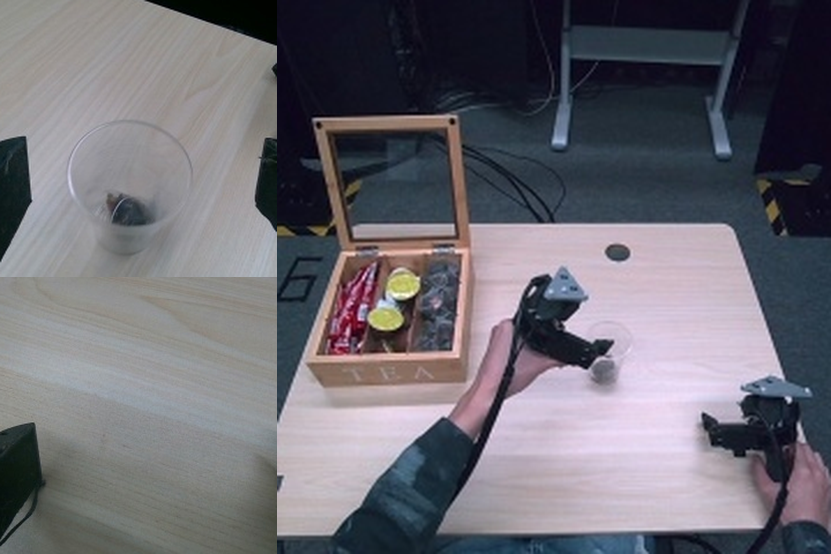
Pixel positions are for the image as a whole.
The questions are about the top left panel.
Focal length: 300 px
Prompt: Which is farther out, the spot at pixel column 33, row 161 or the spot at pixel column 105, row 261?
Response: spot at pixel column 33, row 161

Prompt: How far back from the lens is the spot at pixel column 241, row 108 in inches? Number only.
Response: 13.0

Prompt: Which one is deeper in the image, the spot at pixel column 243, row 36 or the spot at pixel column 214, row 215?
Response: spot at pixel column 243, row 36

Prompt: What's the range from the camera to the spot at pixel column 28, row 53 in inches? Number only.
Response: 14.2

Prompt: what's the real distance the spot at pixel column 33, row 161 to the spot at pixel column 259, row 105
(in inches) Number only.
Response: 9.6

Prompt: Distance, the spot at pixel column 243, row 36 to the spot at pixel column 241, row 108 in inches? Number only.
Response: 5.0

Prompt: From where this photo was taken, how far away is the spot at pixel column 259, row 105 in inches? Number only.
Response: 13.2

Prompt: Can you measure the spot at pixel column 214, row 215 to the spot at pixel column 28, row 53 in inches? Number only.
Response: 11.1

